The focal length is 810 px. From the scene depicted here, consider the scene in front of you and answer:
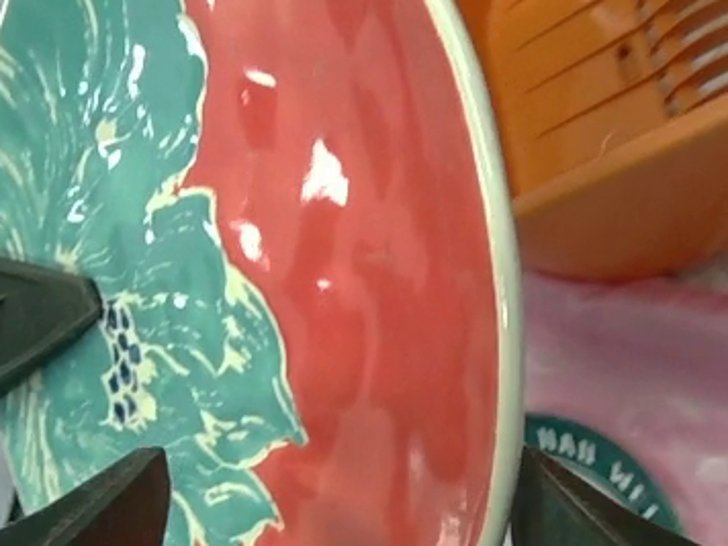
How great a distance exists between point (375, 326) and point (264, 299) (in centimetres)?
3.7

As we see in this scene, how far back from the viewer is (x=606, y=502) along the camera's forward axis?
107 millimetres

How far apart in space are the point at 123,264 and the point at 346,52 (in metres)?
0.103

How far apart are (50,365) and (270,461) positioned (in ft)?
0.336

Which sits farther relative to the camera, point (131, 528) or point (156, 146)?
point (156, 146)

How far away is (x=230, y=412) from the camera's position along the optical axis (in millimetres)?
195

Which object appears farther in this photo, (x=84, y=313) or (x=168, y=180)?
(x=84, y=313)

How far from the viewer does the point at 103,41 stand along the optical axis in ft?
0.709

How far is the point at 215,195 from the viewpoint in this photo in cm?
19.5

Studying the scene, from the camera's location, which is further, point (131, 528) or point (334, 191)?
point (334, 191)

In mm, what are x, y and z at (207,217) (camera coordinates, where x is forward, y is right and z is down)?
(197, -38, -13)

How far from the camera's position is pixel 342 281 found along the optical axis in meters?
0.165

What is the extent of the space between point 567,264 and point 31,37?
0.795 ft

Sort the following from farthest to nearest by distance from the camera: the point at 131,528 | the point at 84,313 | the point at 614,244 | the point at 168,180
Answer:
the point at 614,244 → the point at 84,313 → the point at 168,180 → the point at 131,528

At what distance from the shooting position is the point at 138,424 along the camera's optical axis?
22.4 centimetres

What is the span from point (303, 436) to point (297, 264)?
0.127 ft

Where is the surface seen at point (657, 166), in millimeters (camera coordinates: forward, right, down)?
(277, 99, -35)

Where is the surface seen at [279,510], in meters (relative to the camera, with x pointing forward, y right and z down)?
(0.185, -0.020, 0.056)

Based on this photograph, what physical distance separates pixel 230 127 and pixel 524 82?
1.125 ft

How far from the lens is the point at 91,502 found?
0.108 m

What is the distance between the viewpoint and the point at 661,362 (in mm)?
397

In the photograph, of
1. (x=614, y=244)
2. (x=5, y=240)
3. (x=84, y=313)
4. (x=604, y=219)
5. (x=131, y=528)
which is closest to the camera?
(x=131, y=528)

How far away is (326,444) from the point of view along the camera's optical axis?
0.568 ft
